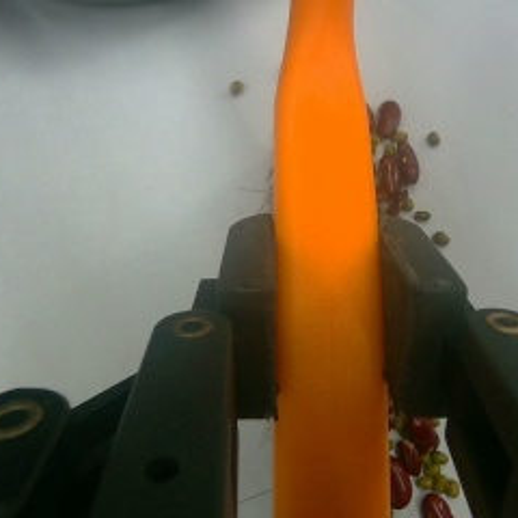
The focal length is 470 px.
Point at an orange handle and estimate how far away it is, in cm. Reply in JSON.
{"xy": [333, 400], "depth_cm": 8.0}
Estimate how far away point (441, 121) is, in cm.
18.3
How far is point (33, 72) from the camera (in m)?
0.199
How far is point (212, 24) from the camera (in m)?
0.202
